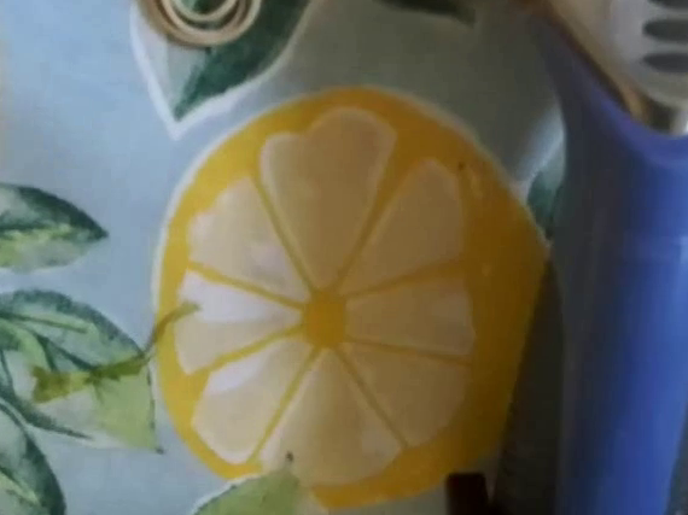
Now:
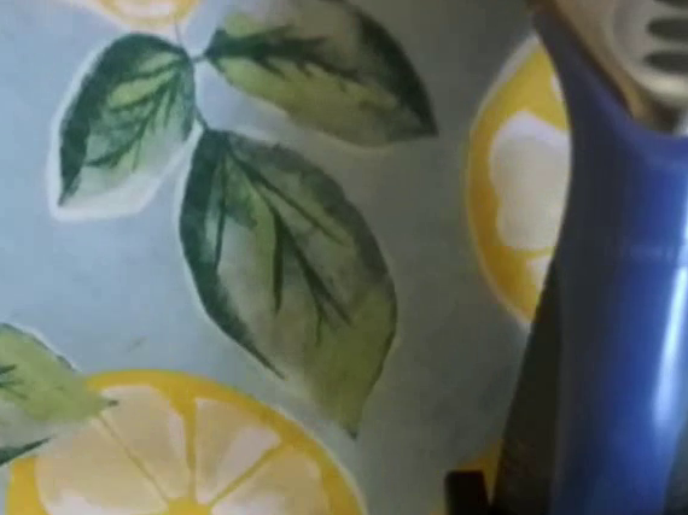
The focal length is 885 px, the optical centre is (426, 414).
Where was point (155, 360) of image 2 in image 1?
out of view
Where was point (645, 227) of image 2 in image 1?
moved
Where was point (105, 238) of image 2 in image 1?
out of view
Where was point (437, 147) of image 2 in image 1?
out of view
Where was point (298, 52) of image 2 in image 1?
out of view
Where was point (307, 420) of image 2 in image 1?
out of view
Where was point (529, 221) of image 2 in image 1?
out of view
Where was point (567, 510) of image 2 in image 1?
moved
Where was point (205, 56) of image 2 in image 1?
out of view
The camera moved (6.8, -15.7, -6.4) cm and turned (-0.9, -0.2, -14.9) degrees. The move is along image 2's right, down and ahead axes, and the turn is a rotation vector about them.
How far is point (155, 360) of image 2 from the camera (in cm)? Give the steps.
Match in image 1: out of view, so can't triangulate
Depth ≈ 18.2 cm
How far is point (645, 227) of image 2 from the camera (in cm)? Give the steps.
Match in image 1: it moved, so can't triangulate
Depth ≈ 12.4 cm
